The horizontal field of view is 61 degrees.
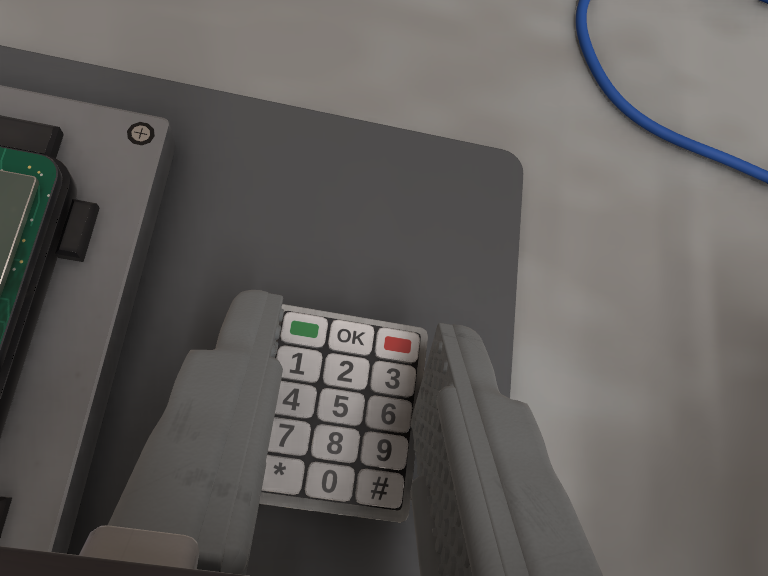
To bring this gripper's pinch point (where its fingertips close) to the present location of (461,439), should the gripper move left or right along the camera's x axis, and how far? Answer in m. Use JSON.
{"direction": "right", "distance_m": 0.021}

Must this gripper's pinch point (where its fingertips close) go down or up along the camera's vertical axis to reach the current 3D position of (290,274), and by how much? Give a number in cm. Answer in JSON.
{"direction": "up", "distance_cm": 2.1}

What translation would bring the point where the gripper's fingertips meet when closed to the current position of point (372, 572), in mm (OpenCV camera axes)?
(5, 59, 21)

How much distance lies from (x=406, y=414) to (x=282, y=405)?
0.097 feet

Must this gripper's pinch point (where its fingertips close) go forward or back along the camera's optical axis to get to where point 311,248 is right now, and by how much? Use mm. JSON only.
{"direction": "forward", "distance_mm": 47}

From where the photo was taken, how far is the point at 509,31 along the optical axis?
242 millimetres

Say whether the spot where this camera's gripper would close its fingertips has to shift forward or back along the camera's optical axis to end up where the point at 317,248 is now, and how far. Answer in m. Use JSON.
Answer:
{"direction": "forward", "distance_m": 0.048}

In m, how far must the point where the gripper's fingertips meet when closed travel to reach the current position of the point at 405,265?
0.06

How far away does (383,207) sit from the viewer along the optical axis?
0.21m

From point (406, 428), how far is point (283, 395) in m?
0.03

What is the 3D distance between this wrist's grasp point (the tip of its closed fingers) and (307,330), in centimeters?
1.4

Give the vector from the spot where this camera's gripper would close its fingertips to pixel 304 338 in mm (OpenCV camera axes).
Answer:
(-11, -5, 6)

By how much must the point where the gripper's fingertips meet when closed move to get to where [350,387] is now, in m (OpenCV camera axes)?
(0.000, 0.007, 0.004)

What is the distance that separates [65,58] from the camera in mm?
208

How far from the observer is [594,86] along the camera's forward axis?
0.24m

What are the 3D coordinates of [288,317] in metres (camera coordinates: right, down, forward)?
(-0.023, 0.007, 0.159)

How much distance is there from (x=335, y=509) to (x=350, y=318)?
46 mm

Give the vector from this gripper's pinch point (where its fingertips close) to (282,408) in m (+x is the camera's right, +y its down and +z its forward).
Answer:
(-0.016, 0.011, 0.000)

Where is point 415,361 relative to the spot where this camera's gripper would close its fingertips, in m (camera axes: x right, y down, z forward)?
(0.016, 0.001, 0.009)

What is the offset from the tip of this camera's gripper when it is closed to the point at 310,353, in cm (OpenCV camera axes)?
(-1.0, -0.1, 0.5)
